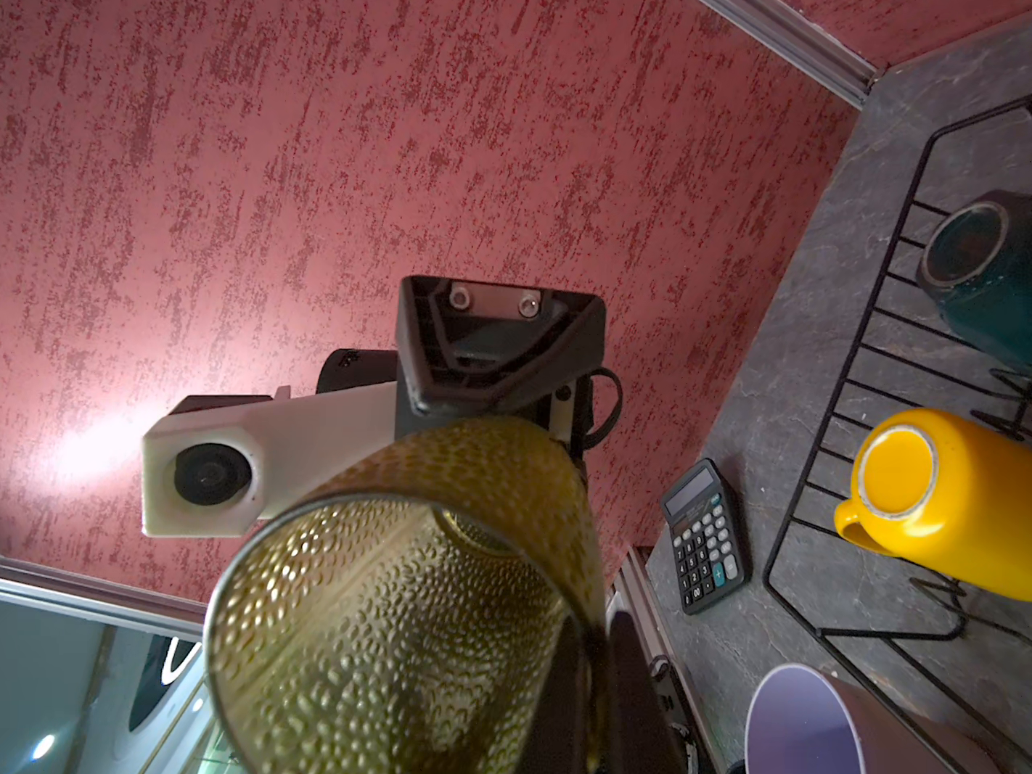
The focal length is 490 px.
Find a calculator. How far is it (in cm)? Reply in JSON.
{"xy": [697, 505], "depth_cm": 62.5}
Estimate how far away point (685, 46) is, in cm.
64.2
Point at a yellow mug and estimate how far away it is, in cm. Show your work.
Pixel: (958, 503)
Edges: (954, 576), (1002, 436)
Span in pixels = sqrt((1002 - 954)^2 + (576 - 436)^2) = 148 px
Real span: about 7.4 cm
Depth = focal length * real span / span in pixels = 490 * 7.4 / 148 = 24.5 cm
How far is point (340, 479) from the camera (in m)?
0.09
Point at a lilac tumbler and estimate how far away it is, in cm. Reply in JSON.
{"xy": [832, 753], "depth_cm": 30.9}
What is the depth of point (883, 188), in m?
0.55
